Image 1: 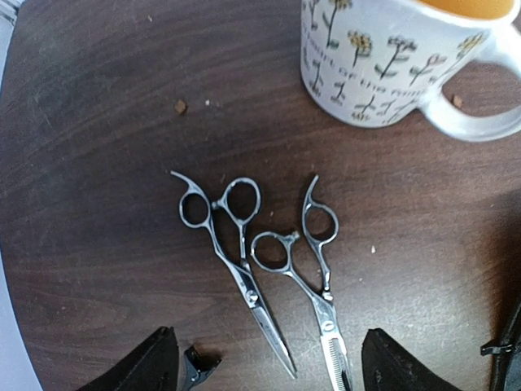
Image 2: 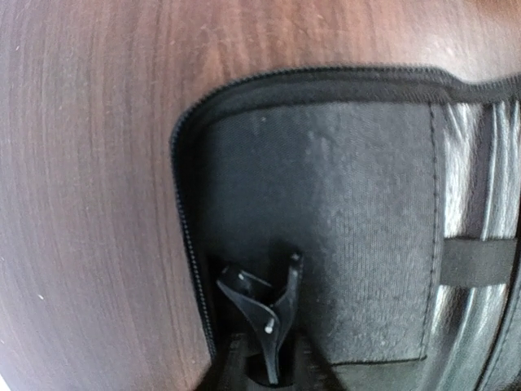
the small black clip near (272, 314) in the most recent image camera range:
81 millimeters
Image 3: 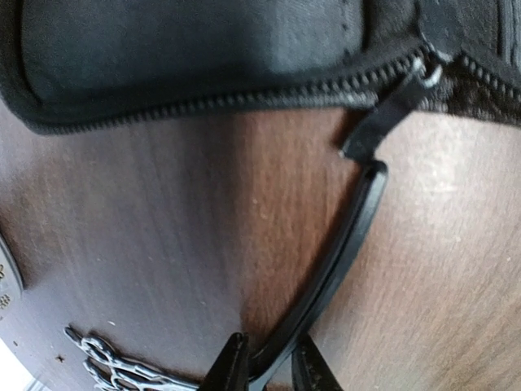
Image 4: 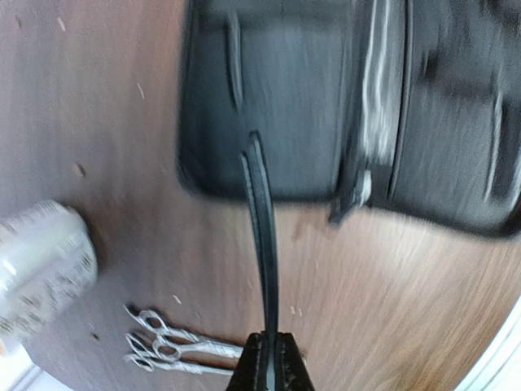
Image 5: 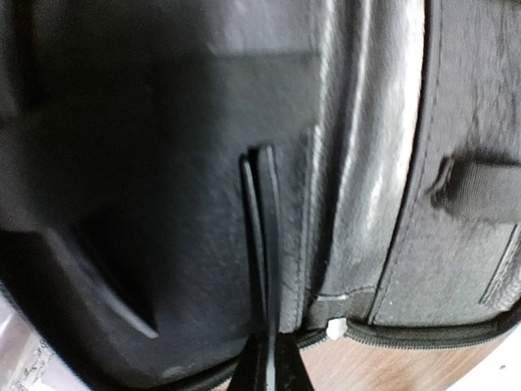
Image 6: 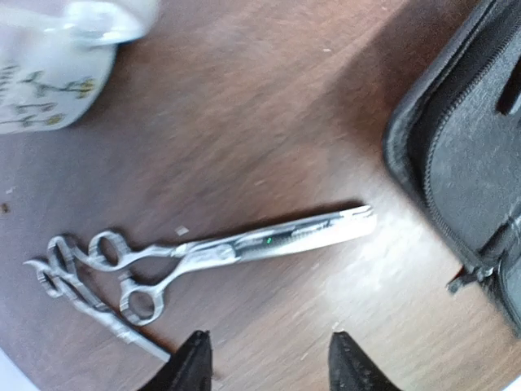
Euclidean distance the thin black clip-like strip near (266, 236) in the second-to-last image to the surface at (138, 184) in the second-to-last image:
41 millimeters
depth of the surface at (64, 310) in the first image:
191 millimeters
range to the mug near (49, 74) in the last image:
75 millimeters
